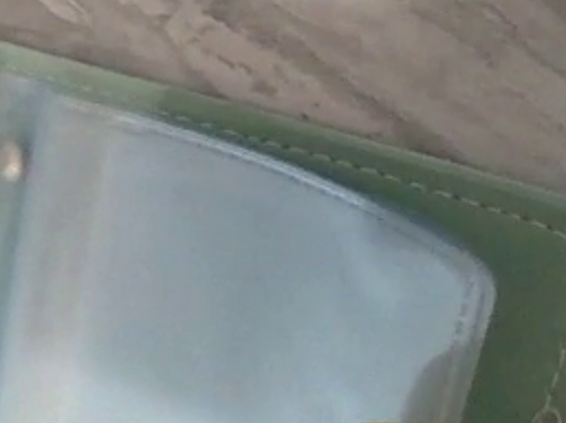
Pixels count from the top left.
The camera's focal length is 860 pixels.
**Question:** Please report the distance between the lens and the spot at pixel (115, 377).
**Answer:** 0.12 metres

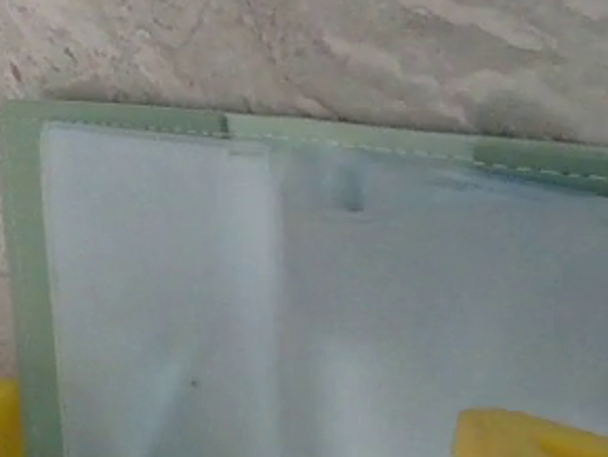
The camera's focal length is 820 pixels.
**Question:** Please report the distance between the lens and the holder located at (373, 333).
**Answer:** 0.12 metres

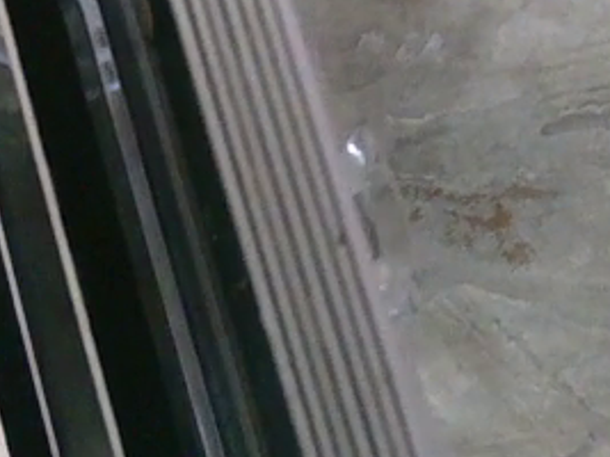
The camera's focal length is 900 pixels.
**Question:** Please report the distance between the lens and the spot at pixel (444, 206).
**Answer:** 0.16 metres

